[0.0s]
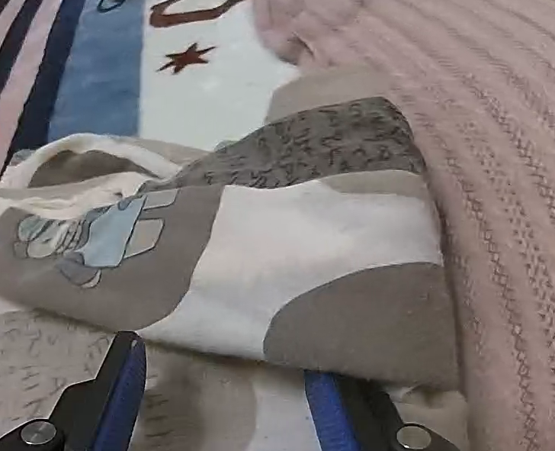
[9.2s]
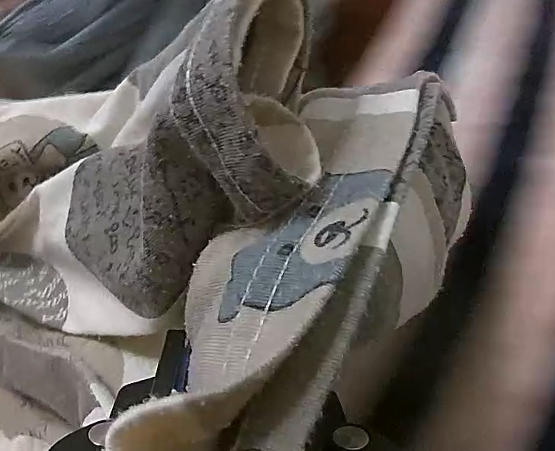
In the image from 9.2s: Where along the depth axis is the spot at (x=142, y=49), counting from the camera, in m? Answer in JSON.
{"value_m": 0.314}
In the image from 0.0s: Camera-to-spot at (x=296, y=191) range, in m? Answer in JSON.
{"value_m": 0.117}
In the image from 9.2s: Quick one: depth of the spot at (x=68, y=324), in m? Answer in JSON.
{"value_m": 0.145}
